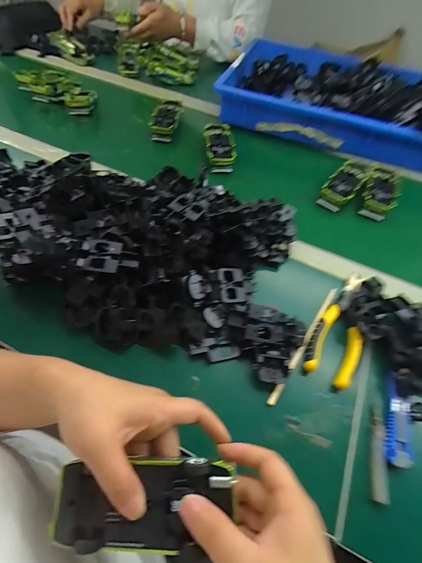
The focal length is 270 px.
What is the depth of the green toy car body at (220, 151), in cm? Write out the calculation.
Edges: (218, 123), (224, 173)
True size parallel to the image plane ≈ 10.4 cm
Size in the image = √((224 − 218)² + (173 − 123)²) = 50 px
Depth = focal length × true size / size in the image = 270 × 10.4 / 50 = 56.2 cm
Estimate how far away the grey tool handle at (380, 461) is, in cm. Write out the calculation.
Edges: (373, 407), (381, 504)
True size parallel to the image plane ≈ 10.3 cm
Size in the image = √((381 − 373)² + (504 − 407)²) = 97 px
Depth = focal length × true size / size in the image = 270 × 10.3 / 97 = 28.7 cm
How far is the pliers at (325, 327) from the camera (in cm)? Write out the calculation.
Edges: (355, 276), (303, 372)
True size parallel to the image plane ≈ 14.3 cm
Size in the image = √((355 − 303)² + (372 − 276)²) = 109 px
Depth = focal length × true size / size in the image = 270 × 14.3 / 109 = 35.4 cm
